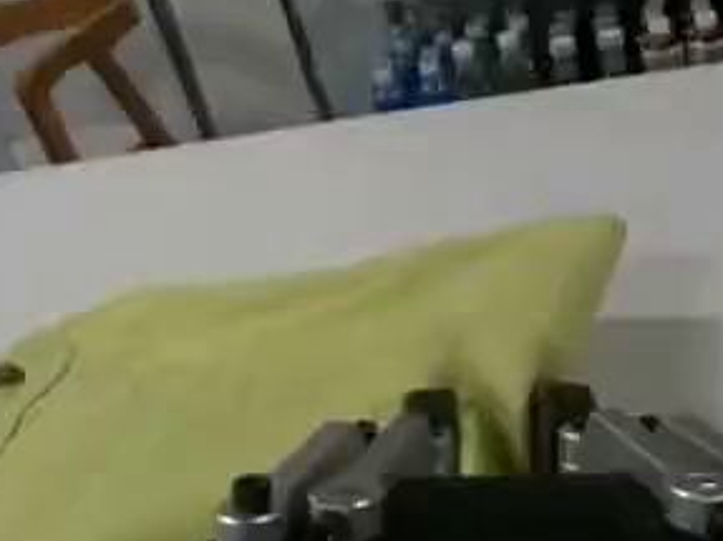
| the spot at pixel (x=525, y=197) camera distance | 16.2 in |
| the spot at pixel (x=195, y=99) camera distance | 84.1 in |
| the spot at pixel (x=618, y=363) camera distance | 11.5 in |
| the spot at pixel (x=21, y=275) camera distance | 20.1 in |
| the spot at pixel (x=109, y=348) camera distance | 14.5 in |
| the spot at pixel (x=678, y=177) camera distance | 15.1 in |
